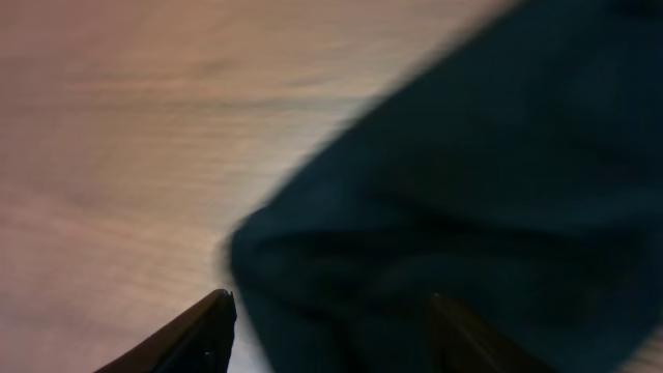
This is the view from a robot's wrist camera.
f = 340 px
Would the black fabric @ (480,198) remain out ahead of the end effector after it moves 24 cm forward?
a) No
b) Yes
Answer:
a
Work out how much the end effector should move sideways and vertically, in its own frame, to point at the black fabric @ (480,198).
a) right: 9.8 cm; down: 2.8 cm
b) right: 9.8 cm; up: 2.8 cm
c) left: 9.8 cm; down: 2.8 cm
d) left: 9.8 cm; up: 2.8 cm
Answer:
a
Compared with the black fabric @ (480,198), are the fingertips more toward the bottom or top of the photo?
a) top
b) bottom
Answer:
b
